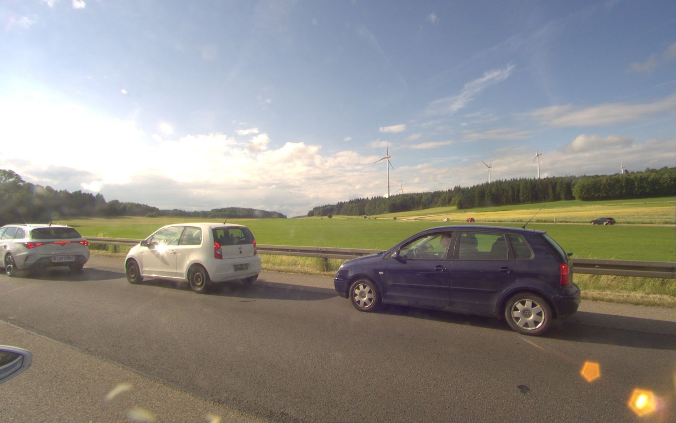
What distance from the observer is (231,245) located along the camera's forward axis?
771cm

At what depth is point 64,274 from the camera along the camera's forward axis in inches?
386

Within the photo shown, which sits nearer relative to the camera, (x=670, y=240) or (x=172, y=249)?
(x=172, y=249)

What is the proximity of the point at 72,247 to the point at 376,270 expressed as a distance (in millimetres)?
9593

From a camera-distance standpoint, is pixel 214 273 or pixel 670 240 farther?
pixel 670 240

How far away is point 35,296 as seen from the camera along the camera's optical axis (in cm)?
683

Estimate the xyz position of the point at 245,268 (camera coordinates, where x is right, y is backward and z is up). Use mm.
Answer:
(-2110, -7862, -1102)

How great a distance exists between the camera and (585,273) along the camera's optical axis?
715cm

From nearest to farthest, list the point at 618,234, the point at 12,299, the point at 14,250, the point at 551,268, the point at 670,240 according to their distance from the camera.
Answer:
1. the point at 551,268
2. the point at 12,299
3. the point at 14,250
4. the point at 670,240
5. the point at 618,234

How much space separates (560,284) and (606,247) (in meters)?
37.1

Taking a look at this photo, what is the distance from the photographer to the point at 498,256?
18.1 feet

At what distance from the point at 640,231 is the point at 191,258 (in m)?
71.1

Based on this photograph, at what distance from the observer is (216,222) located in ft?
26.5

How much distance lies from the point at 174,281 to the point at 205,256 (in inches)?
83.6

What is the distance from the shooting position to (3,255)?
10051 millimetres

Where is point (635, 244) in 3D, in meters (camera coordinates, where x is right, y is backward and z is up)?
(29.91, -34.83, -2.59)

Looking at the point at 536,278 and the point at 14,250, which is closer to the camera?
the point at 536,278

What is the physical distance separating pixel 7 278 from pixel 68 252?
141 cm

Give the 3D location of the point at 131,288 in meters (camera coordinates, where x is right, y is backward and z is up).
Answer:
(-4.77, -7.97, -1.55)

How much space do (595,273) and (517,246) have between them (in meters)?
2.95

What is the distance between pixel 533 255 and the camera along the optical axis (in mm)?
4680

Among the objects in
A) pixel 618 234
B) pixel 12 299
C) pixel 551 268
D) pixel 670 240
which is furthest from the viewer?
pixel 618 234

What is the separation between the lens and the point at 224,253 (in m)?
7.50
